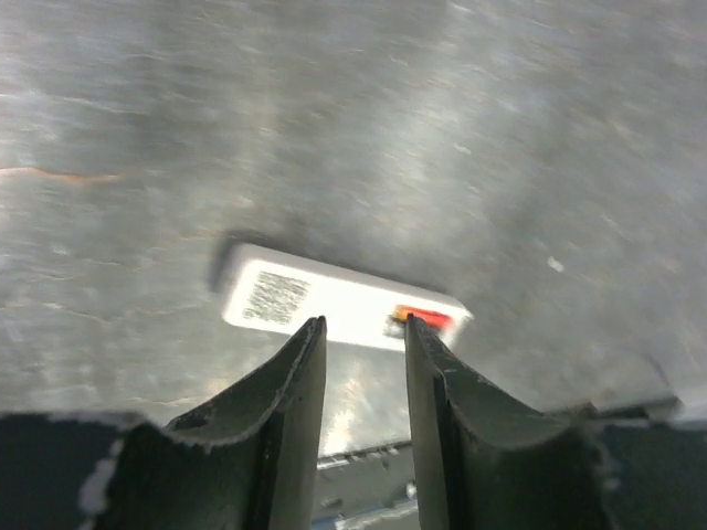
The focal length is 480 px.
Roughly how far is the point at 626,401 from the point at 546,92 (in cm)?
39.3

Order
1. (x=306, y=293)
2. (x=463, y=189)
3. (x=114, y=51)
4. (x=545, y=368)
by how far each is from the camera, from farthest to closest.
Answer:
(x=545, y=368) → (x=463, y=189) → (x=306, y=293) → (x=114, y=51)

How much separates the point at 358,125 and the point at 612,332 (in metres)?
0.333

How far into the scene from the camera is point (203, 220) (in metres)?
0.216

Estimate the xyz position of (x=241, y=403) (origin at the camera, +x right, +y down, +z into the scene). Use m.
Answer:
(-0.019, 0.024, 0.082)

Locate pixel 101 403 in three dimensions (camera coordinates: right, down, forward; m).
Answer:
(-0.123, 0.068, 0.235)

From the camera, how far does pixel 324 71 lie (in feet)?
0.689

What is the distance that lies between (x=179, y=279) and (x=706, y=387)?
67.4cm

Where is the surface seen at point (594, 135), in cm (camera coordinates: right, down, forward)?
(15.6, -8.4, 30.1)

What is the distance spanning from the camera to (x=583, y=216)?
1.093 ft

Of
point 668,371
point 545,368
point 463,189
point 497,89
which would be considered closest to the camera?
point 497,89

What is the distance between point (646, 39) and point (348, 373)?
27.8 cm

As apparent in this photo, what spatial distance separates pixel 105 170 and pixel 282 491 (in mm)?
167

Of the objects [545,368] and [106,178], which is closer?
[106,178]

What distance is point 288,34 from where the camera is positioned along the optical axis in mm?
197

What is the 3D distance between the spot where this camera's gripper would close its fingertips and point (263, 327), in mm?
95

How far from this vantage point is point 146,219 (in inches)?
8.09

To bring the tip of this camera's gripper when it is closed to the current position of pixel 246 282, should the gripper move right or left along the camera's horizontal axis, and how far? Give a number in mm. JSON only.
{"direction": "left", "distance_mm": 51}

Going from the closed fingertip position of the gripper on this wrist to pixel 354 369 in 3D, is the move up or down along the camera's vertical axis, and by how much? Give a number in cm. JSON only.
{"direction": "down", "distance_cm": 4.6}

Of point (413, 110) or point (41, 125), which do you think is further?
point (413, 110)

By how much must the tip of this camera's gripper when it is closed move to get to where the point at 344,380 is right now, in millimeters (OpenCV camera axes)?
(-9, 53, 152)

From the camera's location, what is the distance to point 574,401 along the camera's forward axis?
0.452 meters

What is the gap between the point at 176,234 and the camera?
8.44 inches

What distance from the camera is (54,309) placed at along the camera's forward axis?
206mm

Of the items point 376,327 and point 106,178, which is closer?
point 106,178

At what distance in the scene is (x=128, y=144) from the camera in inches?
7.48

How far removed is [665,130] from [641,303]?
168 millimetres
